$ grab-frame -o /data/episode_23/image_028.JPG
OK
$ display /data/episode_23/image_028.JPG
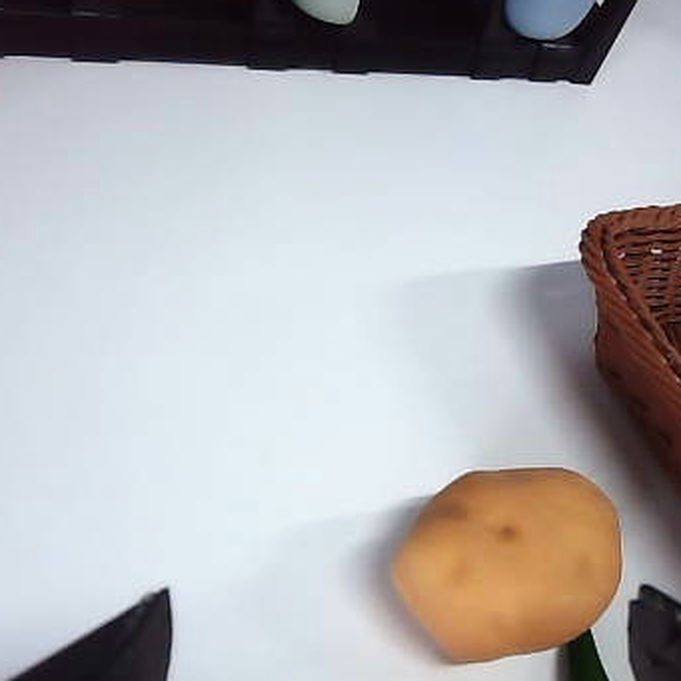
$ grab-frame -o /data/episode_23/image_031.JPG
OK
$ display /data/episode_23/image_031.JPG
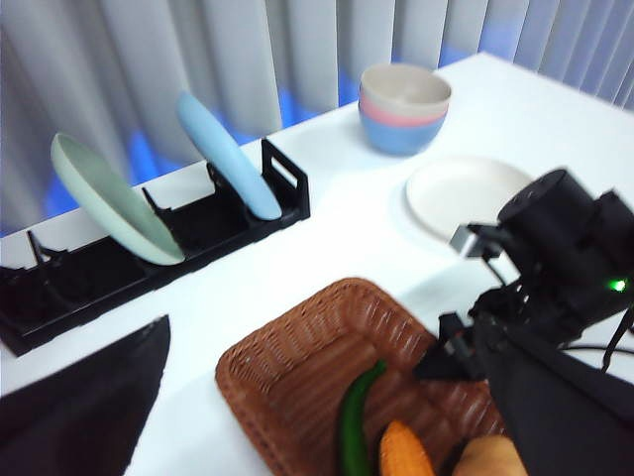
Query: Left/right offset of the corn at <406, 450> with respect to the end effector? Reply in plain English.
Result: Taken left-right from the claw, the corn at <406, 450> is located 0.070 metres right.
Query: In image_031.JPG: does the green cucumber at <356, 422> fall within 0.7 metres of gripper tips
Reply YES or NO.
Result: YES
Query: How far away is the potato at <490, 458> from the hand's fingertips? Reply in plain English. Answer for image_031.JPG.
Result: The gap from the gripper tips to the potato at <490, 458> is around 0.294 metres.
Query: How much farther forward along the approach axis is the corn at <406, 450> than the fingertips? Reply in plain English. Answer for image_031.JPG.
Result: Looking down the gripper's axis, the fingertips are behind the corn at <406, 450> by 0.182 metres.
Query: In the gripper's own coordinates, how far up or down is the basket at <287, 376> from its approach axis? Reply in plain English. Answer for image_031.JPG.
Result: Measured in the wrist cam image, the basket at <287, 376>'s vertical distance from the end effector's aim line is 0.232 metres down.
